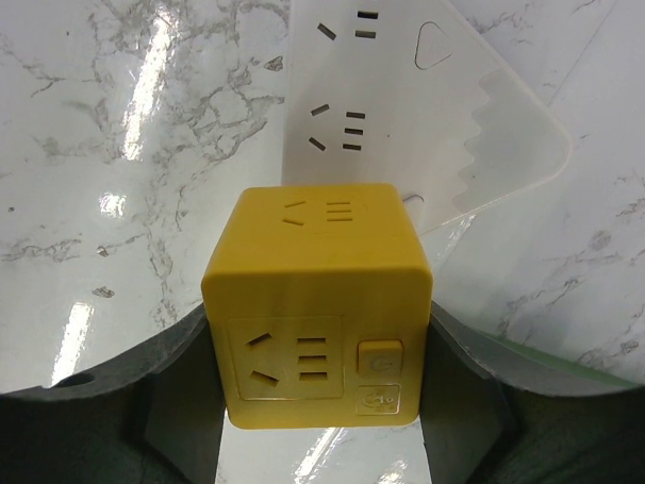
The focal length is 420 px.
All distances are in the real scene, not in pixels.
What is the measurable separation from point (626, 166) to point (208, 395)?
0.24 meters

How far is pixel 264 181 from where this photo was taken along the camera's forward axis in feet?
0.68

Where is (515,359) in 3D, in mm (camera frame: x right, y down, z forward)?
(41, 25, 86)

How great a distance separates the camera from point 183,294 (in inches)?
9.07

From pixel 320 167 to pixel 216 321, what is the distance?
0.338 feet

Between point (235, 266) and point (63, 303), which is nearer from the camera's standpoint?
point (235, 266)

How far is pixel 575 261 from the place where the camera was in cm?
24.8

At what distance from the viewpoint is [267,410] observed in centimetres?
12.4

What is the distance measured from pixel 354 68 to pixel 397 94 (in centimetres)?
2.2

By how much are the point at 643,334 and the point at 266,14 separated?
0.31 m

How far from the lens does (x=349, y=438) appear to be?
295mm

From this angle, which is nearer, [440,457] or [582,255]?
[440,457]

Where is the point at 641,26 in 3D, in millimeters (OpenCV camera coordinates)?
(150, -102, 193)

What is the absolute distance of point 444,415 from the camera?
0.10m

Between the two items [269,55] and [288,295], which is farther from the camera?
[269,55]

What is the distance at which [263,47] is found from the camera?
7.14 inches

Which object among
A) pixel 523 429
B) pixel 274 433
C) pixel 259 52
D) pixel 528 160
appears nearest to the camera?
pixel 523 429

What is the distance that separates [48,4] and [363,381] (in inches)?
7.41

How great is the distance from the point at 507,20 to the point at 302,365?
0.578 feet

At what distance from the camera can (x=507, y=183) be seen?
0.697ft

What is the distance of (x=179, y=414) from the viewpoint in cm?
8.8

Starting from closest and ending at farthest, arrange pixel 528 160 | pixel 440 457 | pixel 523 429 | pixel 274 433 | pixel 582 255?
pixel 523 429 → pixel 440 457 → pixel 528 160 → pixel 582 255 → pixel 274 433

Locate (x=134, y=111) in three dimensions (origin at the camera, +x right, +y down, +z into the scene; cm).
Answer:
(-8.5, -5.9, 18.7)
